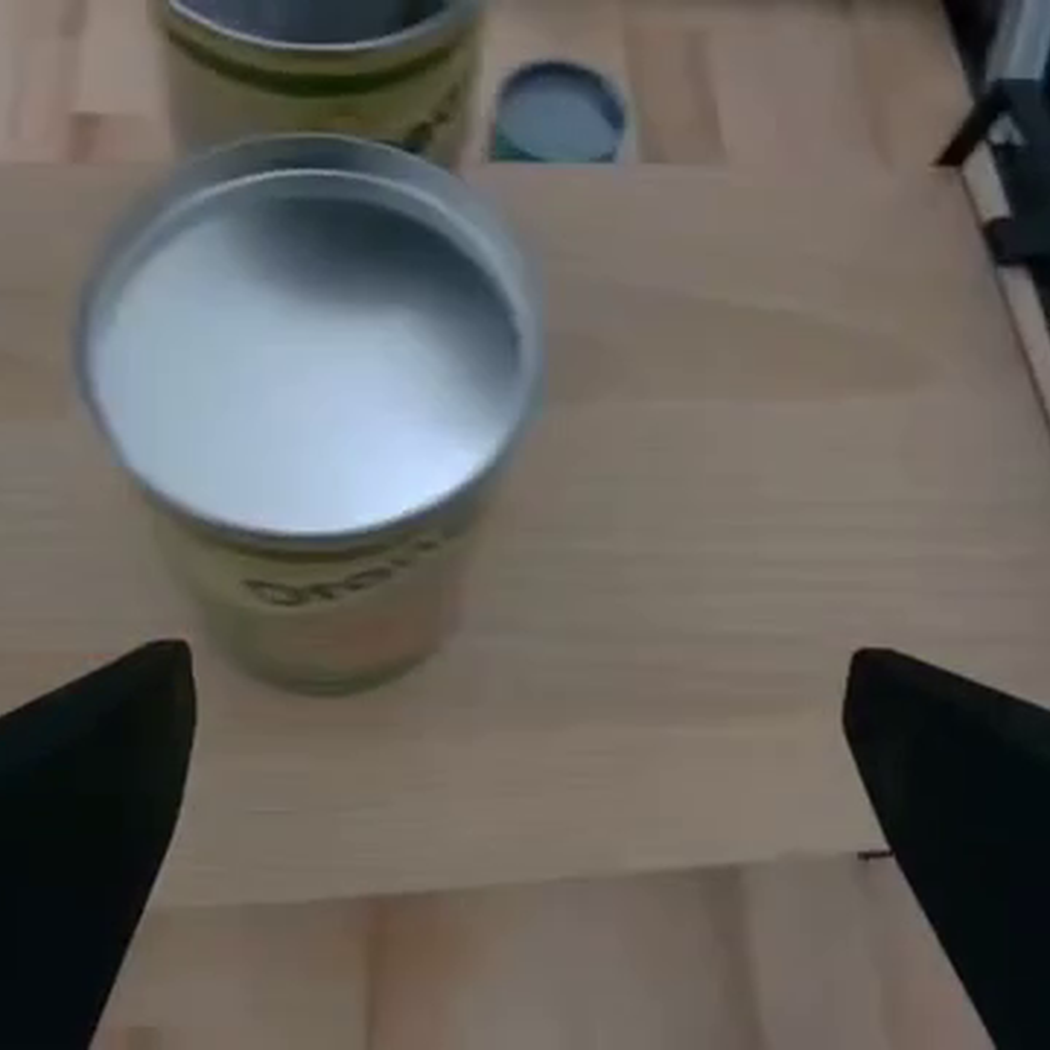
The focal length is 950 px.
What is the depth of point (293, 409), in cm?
13.3
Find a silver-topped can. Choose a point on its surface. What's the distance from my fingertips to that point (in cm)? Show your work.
Where the fingertips would meet: pixel (543, 699), depth ~ 11.0 cm
Silver-topped can: pixel (304, 368), depth ~ 13.5 cm
Ahead = object depth - fingertip depth = 13.5 - 11.0 = 2.5 cm
Right of the fingertips ~ -3.2 cm
Down from the fingertips ~ -4.3 cm
Straight-line distance = sqrt(ahead**2 + right**2 + down**2) = sqrt(2.5**2 + (-3.2)**2 + (-4.3)**2) = 5.9 cm
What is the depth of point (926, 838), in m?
0.093
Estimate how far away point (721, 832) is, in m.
0.212
